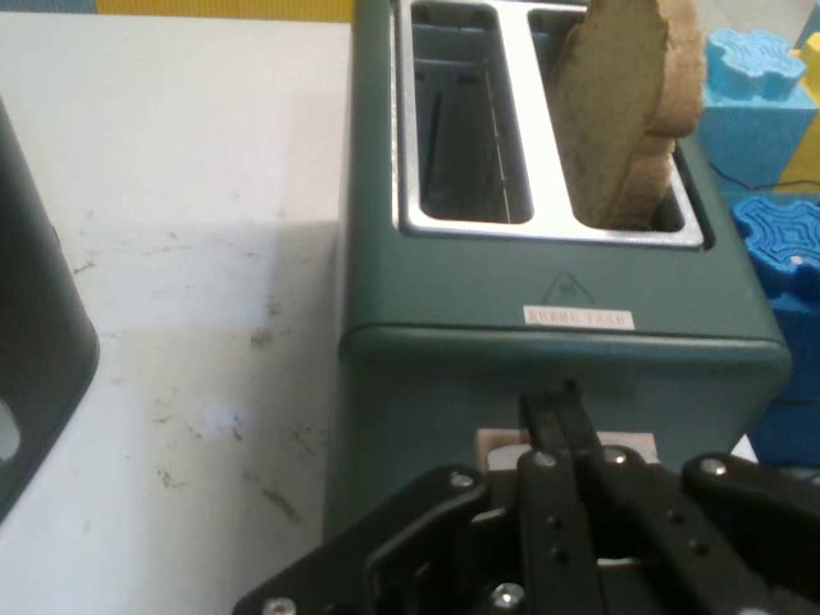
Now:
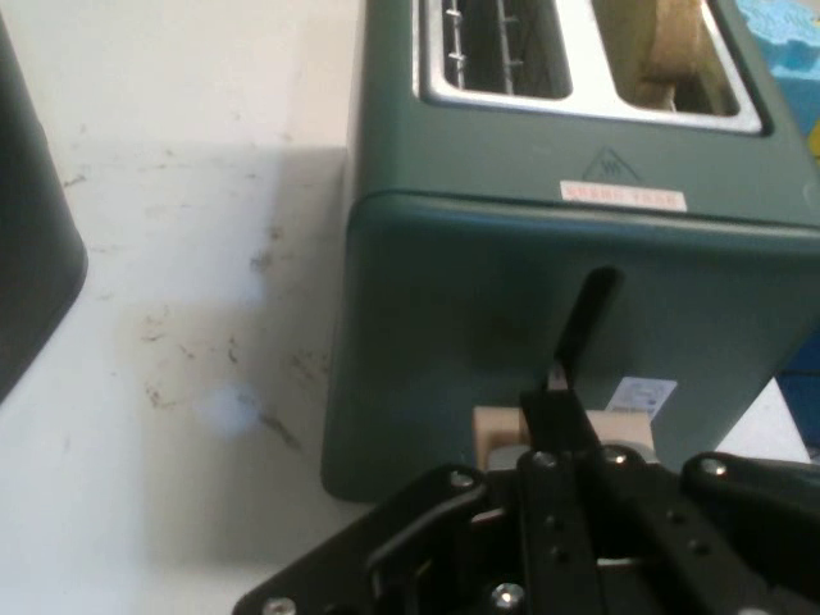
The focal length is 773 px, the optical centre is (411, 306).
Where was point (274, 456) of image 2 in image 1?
[279, 531]
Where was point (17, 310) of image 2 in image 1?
[37, 404]
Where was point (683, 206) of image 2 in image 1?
[631, 325]
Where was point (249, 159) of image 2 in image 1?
[247, 237]
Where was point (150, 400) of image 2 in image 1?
[162, 481]
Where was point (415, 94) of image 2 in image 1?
[395, 226]
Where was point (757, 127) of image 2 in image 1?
[699, 240]
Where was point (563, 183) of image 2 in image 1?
[526, 308]
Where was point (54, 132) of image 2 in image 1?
[63, 220]
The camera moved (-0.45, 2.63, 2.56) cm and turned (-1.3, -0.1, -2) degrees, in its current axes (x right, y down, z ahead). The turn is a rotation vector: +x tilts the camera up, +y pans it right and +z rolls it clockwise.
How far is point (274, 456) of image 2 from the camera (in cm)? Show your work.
Same point in image 1: (279, 531)
Lens distortion: small
Corrected for the turn = (279, 531) rotated by (1.3, 0.1, 2) degrees = (274, 507)
Shift in y = 507 - 456 = 51 px
Pixels from centre = 507 - 306 = 201 px
Depth = (focal length * move down - pixels from centre * move ahead) / shift = (773 * 2.63 - 201 * 2.56) / 51 = (2032.99 - 514.56) / 51 = 1518.43 / 51 = 29.8 cm
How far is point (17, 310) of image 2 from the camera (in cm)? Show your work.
Same point in image 1: (37, 404)
Lens distortion: small
Corrected for the turn = (37, 404) rotated by (1.3, 0.1, 2) degrees = (37, 373)
Shift in y = 373 - 310 = 63 px
Pixels from centre = 373 - 306 = 67 px
Depth = (focal length * move down - pixels from centre * move ahead) / shift = (773 * 2.63 - 67 * 2.56) / 63 = (2032.99 - 171.52) / 63 = 1861.47 / 63 = 29.5 cm
